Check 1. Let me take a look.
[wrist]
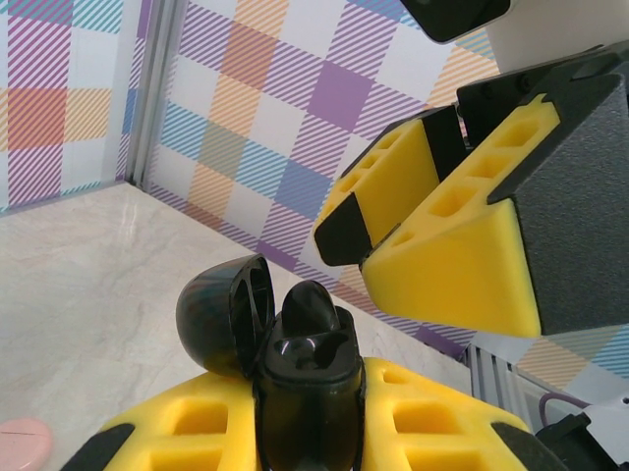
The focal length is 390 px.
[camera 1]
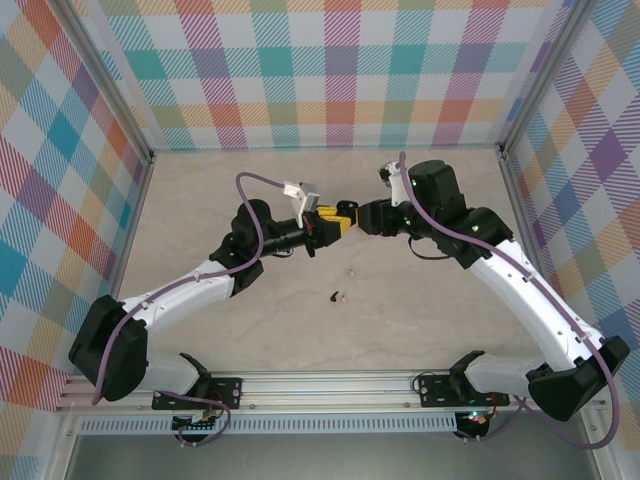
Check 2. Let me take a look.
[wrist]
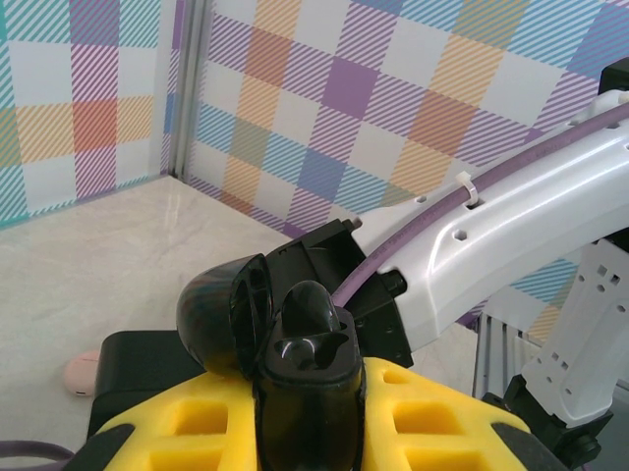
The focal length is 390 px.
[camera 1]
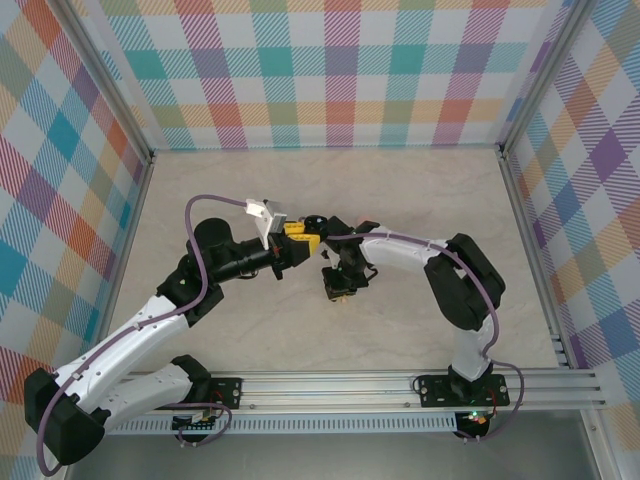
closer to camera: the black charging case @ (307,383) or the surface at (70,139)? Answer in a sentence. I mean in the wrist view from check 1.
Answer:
Of the black charging case @ (307,383) and the surface at (70,139), nearest the camera position is the black charging case @ (307,383).
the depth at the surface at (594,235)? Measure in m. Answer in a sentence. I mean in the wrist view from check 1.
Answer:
The camera depth at the surface at (594,235) is 0.081 metres.
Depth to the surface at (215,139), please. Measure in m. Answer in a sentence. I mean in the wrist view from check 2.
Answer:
The estimated depth of the surface at (215,139) from the camera is 0.862 metres.
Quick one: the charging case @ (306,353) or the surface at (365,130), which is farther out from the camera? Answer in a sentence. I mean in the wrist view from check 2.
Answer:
Comparing the surface at (365,130) with the charging case @ (306,353), the object at greater depth is the surface at (365,130).
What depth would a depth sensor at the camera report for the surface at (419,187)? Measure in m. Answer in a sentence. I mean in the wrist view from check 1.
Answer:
Relative to the camera, the surface at (419,187) sits at a depth of 0.147 metres.
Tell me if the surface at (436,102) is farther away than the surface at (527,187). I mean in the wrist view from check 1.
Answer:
Yes.
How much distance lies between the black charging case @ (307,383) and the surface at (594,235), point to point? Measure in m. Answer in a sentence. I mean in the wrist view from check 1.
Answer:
The segment joining the black charging case @ (307,383) and the surface at (594,235) has a length of 0.068 metres.
